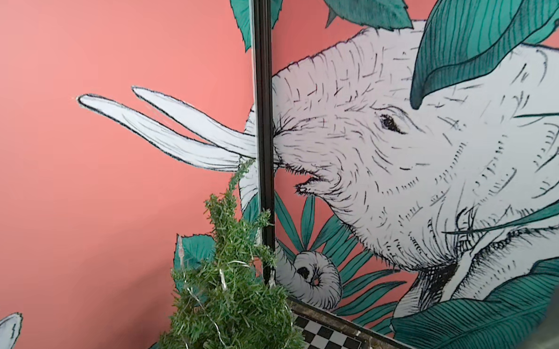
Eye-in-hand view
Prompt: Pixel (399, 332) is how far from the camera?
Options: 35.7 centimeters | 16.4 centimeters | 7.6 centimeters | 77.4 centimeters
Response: 77.4 centimeters

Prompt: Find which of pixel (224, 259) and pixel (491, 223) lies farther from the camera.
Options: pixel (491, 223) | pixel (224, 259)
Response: pixel (491, 223)

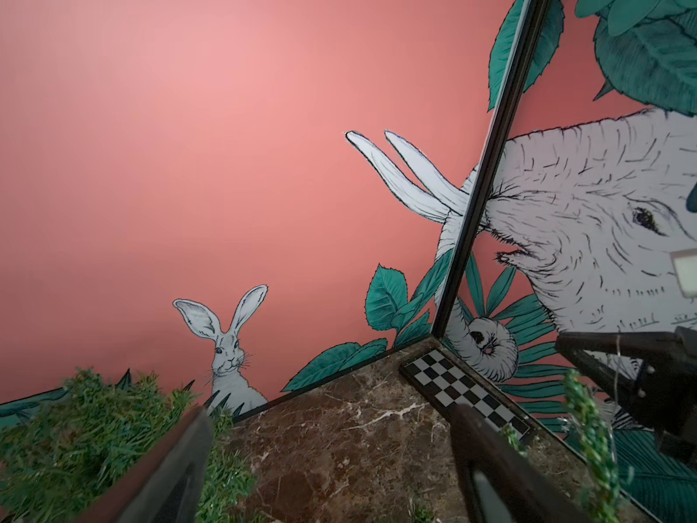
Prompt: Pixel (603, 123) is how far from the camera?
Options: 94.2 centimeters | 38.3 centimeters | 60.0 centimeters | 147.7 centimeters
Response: 60.0 centimeters

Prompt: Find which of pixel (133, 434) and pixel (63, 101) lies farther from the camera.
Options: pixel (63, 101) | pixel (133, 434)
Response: pixel (63, 101)

